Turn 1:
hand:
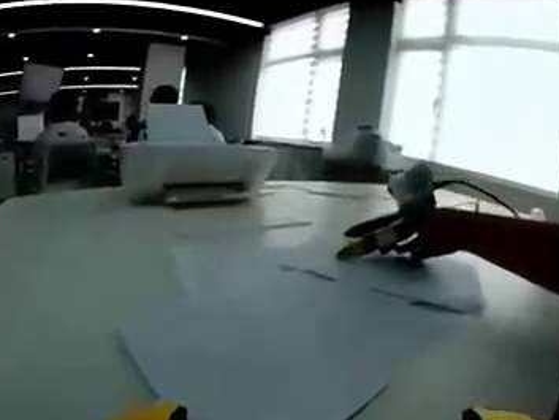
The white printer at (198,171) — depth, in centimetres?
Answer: 88 cm
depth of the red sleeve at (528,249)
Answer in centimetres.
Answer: 34 cm
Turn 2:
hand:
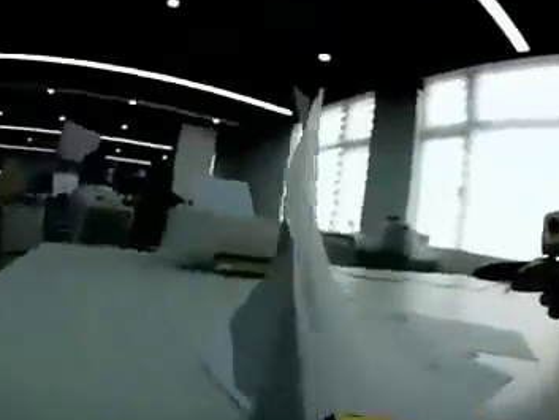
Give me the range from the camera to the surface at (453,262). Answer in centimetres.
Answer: 254 cm
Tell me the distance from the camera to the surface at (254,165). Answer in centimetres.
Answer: 612 cm
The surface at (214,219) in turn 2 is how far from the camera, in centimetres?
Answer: 83 cm
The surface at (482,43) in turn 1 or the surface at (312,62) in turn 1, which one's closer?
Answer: The surface at (482,43) in turn 1
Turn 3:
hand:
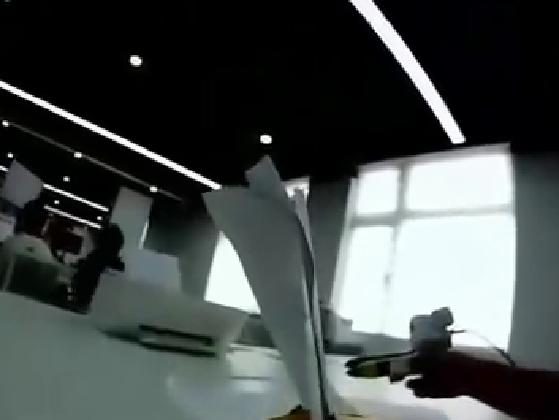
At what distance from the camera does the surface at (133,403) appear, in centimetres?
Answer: 30 cm
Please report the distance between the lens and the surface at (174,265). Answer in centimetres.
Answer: 117 cm
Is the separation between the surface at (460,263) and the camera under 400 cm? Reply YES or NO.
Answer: YES
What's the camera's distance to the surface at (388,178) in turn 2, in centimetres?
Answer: 334 cm
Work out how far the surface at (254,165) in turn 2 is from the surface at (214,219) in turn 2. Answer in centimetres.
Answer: 536 cm
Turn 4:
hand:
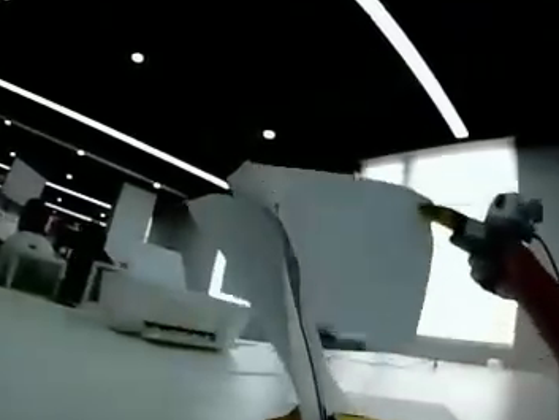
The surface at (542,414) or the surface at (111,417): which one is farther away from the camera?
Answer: The surface at (542,414)
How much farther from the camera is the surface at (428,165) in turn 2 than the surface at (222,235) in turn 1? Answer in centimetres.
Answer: 239 cm
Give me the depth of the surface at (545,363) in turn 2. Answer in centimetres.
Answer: 31 cm
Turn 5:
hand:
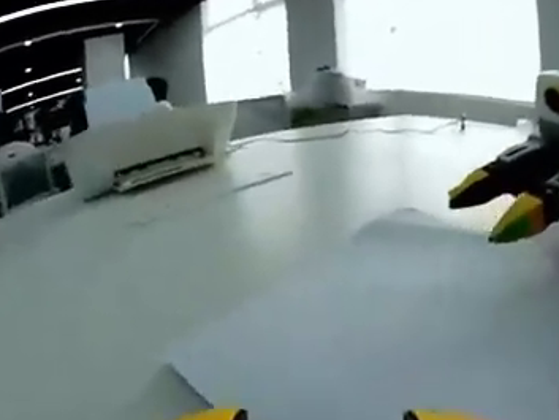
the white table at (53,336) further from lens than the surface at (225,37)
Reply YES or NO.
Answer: NO
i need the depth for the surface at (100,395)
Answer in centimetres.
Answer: 16 cm
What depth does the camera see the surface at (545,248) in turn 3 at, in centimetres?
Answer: 188 cm
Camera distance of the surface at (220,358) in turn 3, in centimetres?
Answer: 79 cm
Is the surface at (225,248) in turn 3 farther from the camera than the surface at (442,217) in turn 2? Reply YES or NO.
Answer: YES
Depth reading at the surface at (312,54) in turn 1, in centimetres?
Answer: 373 cm
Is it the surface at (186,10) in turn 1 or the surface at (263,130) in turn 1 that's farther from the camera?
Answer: The surface at (263,130) in turn 1
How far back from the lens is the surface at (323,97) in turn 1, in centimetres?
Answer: 359 cm
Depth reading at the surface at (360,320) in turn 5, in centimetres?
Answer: 20 cm
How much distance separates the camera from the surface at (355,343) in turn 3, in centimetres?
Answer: 277 cm
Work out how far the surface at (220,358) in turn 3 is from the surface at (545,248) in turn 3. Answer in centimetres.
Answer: 237 cm
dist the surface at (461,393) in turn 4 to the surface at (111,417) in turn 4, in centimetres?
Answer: 76 cm
